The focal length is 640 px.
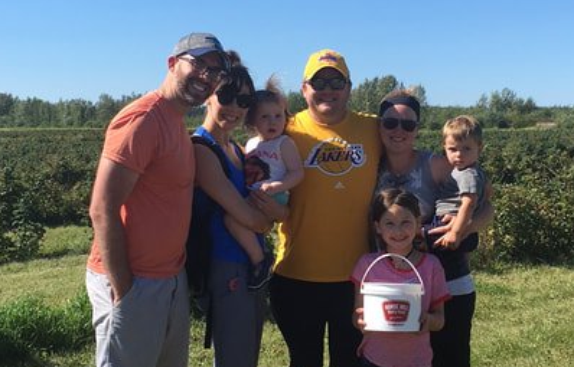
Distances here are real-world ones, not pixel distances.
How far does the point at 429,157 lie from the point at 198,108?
116 centimetres

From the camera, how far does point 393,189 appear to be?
9.57 ft

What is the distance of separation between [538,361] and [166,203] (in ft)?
12.6

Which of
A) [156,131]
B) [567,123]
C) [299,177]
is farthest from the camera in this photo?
[567,123]

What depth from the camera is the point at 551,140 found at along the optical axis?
37976 mm

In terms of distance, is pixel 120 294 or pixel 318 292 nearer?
pixel 120 294

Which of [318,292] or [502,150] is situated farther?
[502,150]

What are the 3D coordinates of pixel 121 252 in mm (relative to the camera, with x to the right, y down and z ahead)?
(-623, 261, 2462)

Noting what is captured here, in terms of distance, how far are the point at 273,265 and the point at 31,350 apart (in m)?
3.45

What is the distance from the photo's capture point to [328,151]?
10.2ft

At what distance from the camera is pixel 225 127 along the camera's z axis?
2.80m

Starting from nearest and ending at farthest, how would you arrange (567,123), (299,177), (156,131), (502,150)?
(156,131) → (299,177) → (502,150) → (567,123)

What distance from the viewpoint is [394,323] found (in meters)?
2.70

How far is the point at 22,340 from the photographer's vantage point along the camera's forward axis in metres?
5.64

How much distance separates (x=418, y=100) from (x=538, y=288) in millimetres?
5258

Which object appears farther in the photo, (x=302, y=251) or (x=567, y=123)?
(x=567, y=123)

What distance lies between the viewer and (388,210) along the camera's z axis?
286cm

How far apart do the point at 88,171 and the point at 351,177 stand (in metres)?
20.9

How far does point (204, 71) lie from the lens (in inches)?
100

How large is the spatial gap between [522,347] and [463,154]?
316cm

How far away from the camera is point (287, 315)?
3.24m

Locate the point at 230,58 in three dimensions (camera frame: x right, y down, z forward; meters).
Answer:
(-0.24, -0.53, 2.74)

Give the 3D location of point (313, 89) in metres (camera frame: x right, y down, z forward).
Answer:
(0.13, -0.46, 3.12)
